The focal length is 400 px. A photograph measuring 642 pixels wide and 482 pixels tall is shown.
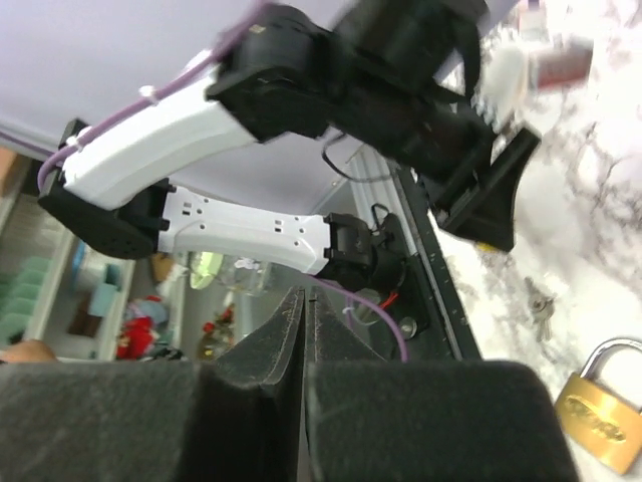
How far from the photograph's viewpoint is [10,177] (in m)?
2.034

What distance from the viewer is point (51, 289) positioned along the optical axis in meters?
1.866

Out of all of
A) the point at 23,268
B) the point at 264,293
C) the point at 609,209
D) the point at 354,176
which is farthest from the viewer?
the point at 23,268

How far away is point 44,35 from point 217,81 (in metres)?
0.454

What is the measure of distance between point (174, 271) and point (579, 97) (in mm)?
2221

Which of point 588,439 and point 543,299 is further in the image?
point 543,299

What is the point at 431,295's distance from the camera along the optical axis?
530 mm

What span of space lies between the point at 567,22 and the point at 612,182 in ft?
0.744

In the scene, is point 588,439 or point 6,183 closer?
point 588,439

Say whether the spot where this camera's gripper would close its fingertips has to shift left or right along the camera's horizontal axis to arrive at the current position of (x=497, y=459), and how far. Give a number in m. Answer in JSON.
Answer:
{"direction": "right", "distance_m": 0.019}

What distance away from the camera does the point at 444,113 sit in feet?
0.965

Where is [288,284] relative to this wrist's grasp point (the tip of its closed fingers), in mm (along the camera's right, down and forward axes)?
(-70, 70, 701)

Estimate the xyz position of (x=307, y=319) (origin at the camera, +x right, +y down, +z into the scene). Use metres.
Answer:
(-0.004, 0.021, 0.108)

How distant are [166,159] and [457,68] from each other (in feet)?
1.593

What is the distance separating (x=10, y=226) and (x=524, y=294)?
2409 mm

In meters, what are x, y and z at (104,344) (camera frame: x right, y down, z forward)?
(-1.072, 0.498, 1.911)

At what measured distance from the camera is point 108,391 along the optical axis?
0.033 meters

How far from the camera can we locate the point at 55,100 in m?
0.613

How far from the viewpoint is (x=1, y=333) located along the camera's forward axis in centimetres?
172.8

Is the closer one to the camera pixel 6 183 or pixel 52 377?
pixel 52 377

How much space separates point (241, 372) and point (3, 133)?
77.2 centimetres

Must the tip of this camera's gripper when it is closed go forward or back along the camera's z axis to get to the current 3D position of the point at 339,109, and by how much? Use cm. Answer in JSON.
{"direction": "forward", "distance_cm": 12.9}

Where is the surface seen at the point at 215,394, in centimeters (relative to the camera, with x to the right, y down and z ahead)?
(-1.1, 1.5, 3.9)

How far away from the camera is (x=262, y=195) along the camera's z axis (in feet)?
2.728

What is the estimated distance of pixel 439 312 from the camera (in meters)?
0.514

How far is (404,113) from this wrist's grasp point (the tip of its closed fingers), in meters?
0.189

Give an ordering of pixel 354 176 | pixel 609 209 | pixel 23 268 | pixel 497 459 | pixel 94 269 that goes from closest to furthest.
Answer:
1. pixel 497 459
2. pixel 609 209
3. pixel 354 176
4. pixel 23 268
5. pixel 94 269
